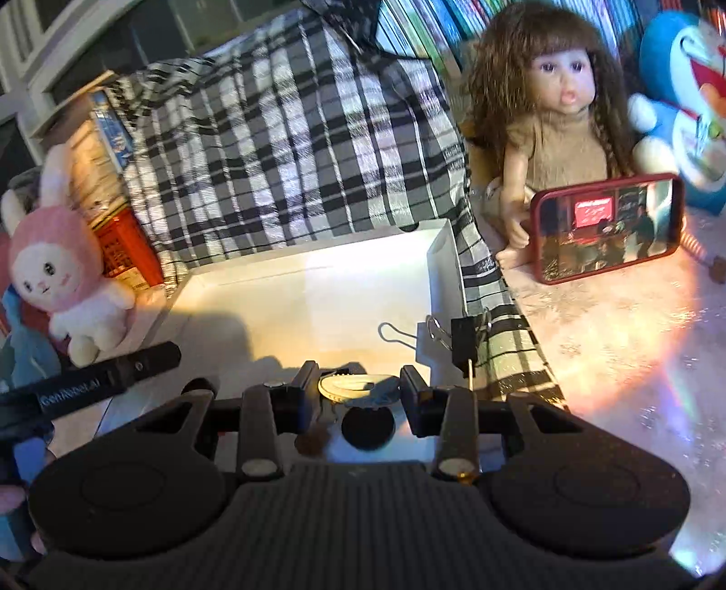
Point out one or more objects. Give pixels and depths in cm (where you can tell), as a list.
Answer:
- red phone [608,226]: 21.4 cm
- white box [317,290]: 31.9 cm
- doll [553,122]: 23.7 cm
- black disc [367,427]: 19.8 cm
- black binder clip [464,341]: 19.2 cm
- blue plush [684,100]

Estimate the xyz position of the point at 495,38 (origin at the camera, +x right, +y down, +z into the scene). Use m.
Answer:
(0.113, -0.208, 0.206)

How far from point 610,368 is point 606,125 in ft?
0.72

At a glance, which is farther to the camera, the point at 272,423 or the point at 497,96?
the point at 497,96

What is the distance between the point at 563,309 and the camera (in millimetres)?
224

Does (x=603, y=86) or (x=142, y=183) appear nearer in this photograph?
(x=603, y=86)

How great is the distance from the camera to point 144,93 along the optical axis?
12.52 inches

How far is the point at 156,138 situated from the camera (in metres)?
0.32

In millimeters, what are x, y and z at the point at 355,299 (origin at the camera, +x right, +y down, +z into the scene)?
(-4, 8, 297)

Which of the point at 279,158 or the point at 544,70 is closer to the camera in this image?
the point at 544,70

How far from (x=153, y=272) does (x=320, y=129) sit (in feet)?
1.12

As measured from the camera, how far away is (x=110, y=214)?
14.88 inches

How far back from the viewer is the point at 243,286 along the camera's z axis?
357 mm

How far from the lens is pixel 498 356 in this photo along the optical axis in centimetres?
20.5

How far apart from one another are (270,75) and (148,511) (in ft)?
1.19

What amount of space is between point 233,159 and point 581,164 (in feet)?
1.16

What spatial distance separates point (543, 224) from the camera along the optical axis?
0.732 ft

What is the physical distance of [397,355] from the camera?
9.44 inches
